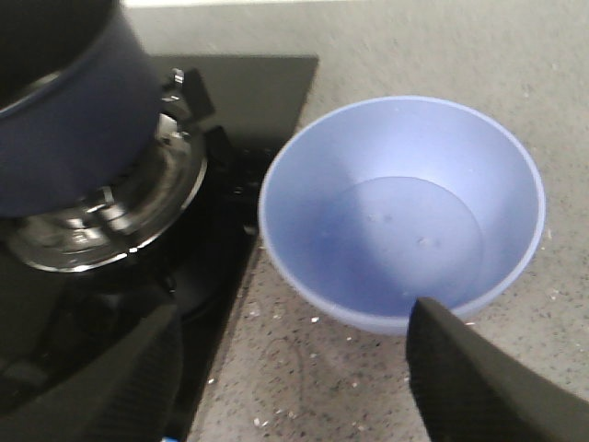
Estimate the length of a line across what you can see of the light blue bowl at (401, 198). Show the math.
Real size ≈ 14.3 cm
Edges: (267, 247), (539, 176)
Size in pixels = √((539 - 267)² + (247 - 176)²) = 281 px
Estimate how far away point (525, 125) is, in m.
0.34
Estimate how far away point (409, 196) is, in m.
0.31
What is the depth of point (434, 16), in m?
0.44
